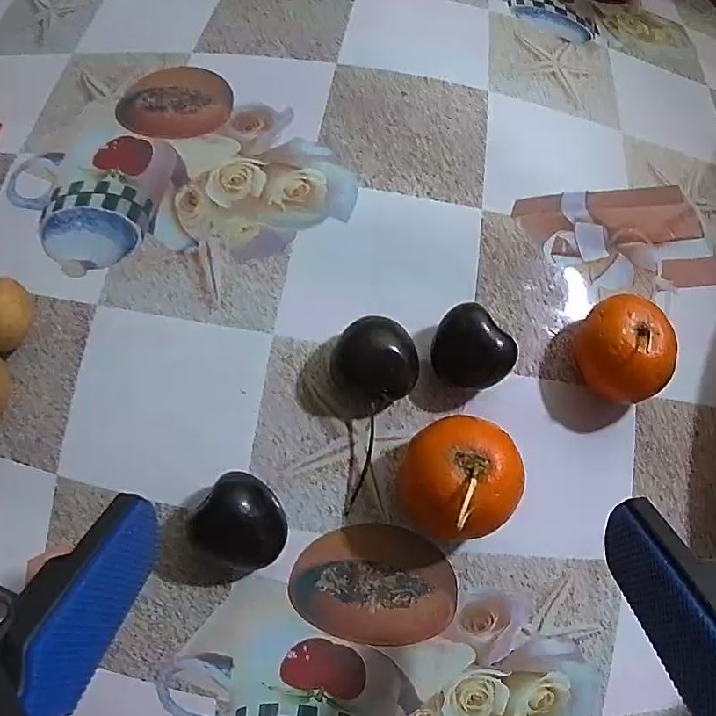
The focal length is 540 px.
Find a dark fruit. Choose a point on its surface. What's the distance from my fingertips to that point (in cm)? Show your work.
Where the fingertips would meet: pixel (376, 480), depth ≈ 13.1 cm
Dark fruit: pixel (473, 353), depth ≈ 16.3 cm
Ahead = object depth - fingertip depth = 16.3 - 13.1 = 3.2 cm
Right of the fingertips ≈ 3.0 cm
Down from the fingertips ≈ -3.1 cm
Straight-line distance = √(ahead² + right² + down²) = √(3.2² + 3.0² + (-3.1)²) = 5.4 cm
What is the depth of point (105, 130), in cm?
19.5
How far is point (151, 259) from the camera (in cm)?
18.1
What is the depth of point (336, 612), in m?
0.15
